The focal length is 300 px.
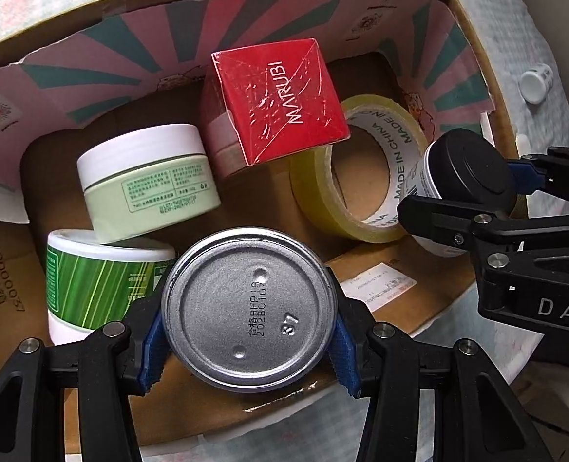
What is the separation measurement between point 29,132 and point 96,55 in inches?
2.92

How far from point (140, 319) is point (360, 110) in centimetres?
16.2

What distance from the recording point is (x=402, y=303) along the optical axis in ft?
0.445

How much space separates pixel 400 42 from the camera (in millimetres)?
180

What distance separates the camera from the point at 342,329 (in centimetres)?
8.3

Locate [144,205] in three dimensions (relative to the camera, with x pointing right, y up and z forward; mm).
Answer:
(-56, 10, 111)

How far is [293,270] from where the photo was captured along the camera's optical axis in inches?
3.18

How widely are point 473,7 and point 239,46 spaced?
389 millimetres

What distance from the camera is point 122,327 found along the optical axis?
0.074 m

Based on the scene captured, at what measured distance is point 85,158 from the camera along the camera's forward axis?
0.110 meters

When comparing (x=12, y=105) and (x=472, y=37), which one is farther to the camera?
(x=472, y=37)

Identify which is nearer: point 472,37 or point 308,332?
point 308,332

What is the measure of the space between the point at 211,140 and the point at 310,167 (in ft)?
0.197

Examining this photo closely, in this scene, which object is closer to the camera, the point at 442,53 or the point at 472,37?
the point at 472,37

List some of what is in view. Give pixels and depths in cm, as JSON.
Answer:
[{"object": "pale green cream jar", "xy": [148, 187], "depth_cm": 11.1}, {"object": "red MARUBI carton", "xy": [279, 99], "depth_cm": 9.4}, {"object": "metal can", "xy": [250, 311], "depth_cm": 7.7}, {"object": "green-striped tub", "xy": [89, 284], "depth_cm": 10.2}]

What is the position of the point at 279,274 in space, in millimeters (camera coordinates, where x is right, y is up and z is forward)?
(-1, -12, 80)

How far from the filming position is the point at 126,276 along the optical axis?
0.358 ft

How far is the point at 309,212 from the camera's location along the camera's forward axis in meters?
0.188
